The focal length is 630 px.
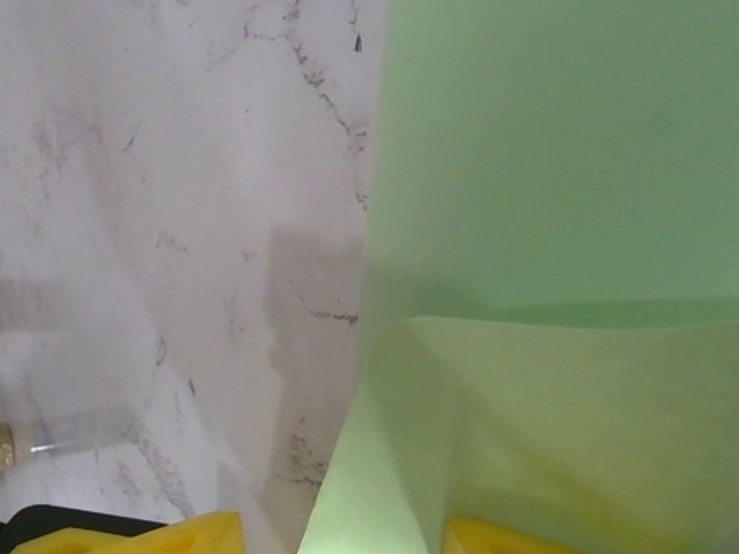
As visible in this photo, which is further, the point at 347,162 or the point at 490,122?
the point at 347,162

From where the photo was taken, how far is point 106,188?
0.780 ft

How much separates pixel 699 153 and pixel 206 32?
0.419 ft

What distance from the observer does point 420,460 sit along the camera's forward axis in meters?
0.10

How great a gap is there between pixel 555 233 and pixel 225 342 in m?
0.10

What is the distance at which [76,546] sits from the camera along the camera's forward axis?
0.13m

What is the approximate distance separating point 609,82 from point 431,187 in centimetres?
3.2

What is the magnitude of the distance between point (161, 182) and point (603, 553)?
16.0cm

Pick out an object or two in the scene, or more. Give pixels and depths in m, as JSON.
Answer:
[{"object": "paper", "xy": [598, 106], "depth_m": 0.078}]

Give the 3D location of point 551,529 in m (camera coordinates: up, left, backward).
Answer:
(-0.033, -0.024, -0.081)

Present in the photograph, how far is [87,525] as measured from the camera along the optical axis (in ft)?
0.46

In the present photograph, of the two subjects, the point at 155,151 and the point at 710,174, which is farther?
the point at 155,151

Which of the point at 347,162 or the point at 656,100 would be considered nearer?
the point at 656,100

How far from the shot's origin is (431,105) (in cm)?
10.0

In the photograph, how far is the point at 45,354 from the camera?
36.3cm

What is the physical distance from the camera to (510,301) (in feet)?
0.30

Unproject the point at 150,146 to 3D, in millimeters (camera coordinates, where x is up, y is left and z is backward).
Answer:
(41, 69, -197)

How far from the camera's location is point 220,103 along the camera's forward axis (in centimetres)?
15.6
